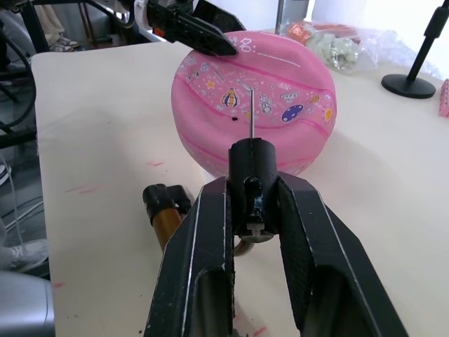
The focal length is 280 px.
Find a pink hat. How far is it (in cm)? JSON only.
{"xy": [292, 82], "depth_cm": 25.8}
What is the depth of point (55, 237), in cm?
27.0
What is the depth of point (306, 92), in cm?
25.2
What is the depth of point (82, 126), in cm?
42.4
